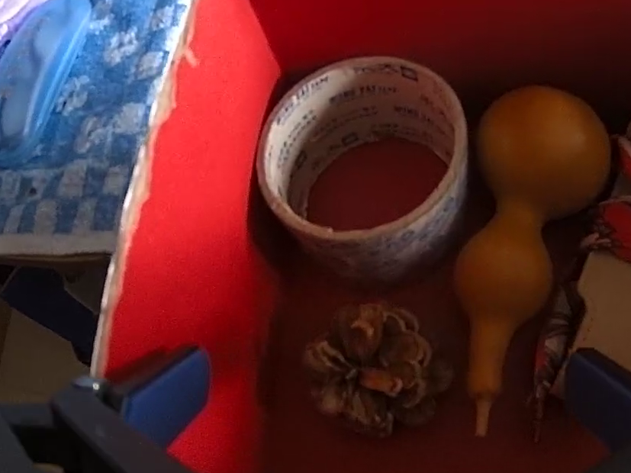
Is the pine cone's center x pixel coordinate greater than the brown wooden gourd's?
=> no
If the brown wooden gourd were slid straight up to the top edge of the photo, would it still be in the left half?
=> no
